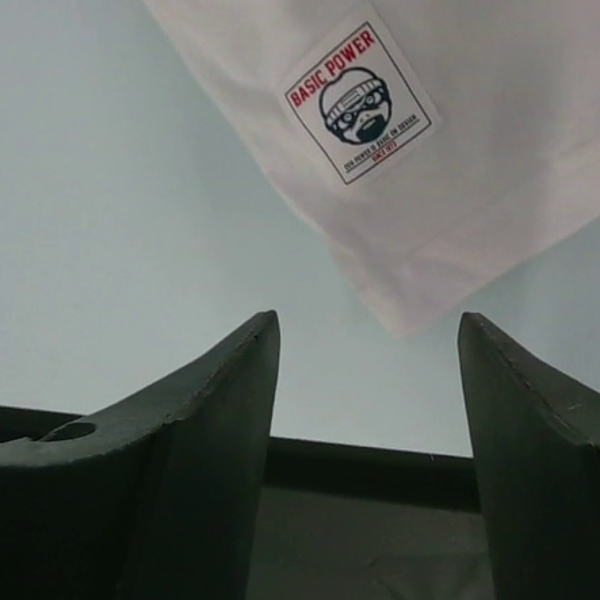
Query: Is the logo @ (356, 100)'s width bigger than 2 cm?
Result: Yes.
